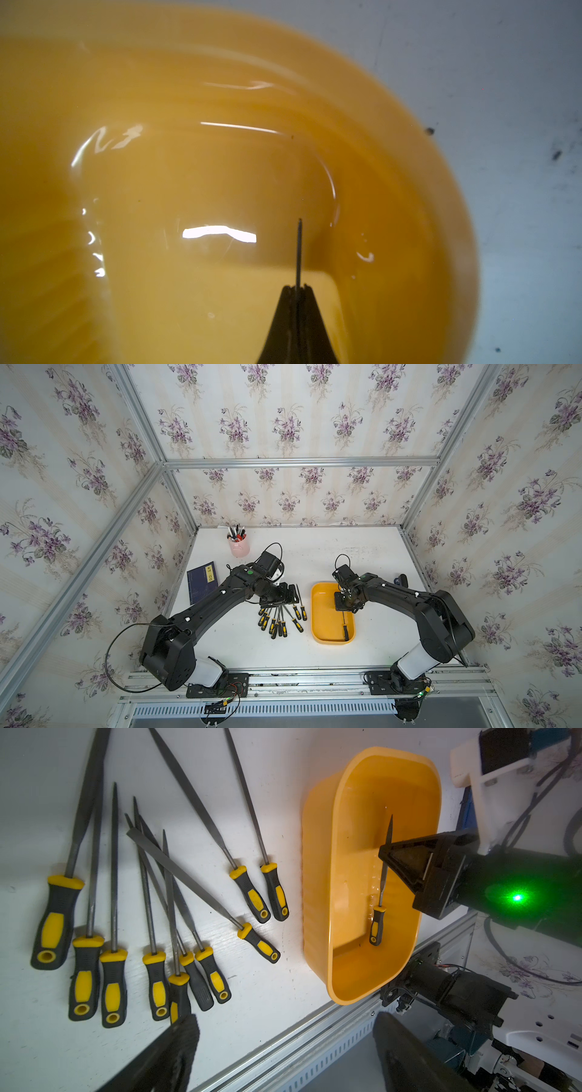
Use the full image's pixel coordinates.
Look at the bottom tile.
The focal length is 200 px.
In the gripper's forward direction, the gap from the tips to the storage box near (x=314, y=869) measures 5.5 in.
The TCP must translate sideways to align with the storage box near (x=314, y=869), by 1.1 in right.
